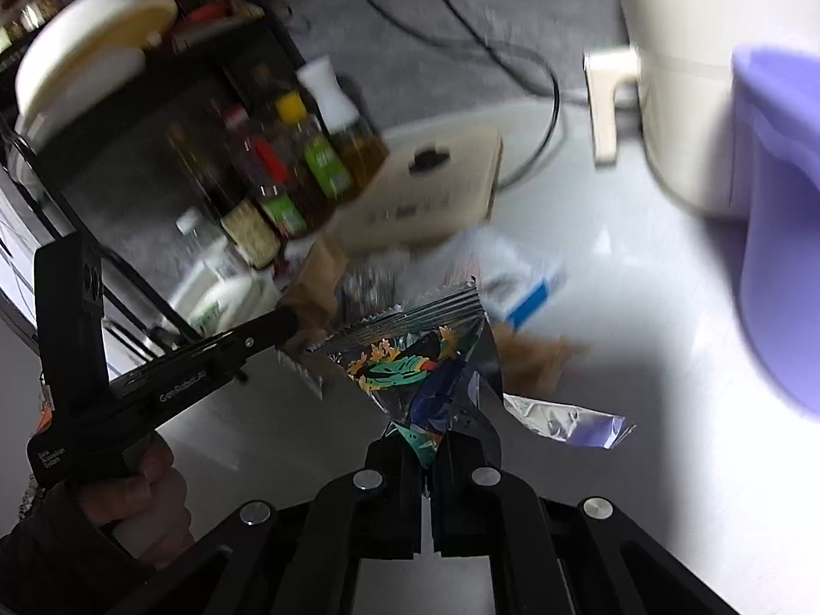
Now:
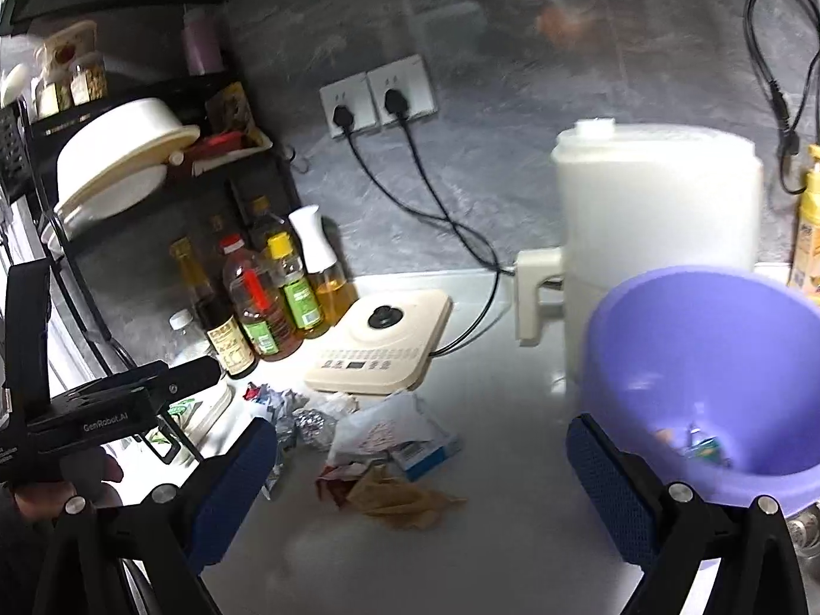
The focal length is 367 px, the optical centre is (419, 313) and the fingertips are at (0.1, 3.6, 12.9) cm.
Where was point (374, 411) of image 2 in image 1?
[444, 253]
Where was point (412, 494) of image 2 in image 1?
[523, 350]
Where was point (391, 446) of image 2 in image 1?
[478, 287]
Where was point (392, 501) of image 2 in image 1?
[502, 361]
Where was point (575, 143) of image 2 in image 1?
out of view
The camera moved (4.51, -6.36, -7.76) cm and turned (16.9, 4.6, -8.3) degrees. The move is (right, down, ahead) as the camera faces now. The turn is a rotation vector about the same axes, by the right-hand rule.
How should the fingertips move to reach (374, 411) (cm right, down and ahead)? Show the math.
Match in image 1: (444, 253)
Lens distortion: too large to triangulate
Depth by eye ≈ 38.0 cm
Right of the camera ≈ -4.8 cm
Down from the camera ≈ 10.5 cm
From the fingertips = (right, down, depth) - fingertips = (-4.8, 10.5, 38.0) - (0.1, 3.6, 12.9) = (-4.9, 6.9, 25.1) cm
Would the fingertips close on that exact spot? no
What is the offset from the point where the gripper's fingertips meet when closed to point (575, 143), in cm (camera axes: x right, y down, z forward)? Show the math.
Match in image 1: out of view, so can't triangulate
Depth by eye ≈ 25.5 cm
Right of the camera ≈ 12.6 cm
Down from the camera ≈ -13.8 cm
From the fingertips = (right, down, depth) - fingertips = (12.6, -13.8, 25.5) - (0.1, 3.6, 12.9) = (12.5, -17.4, 12.6) cm
Would the fingertips close on that exact spot? no
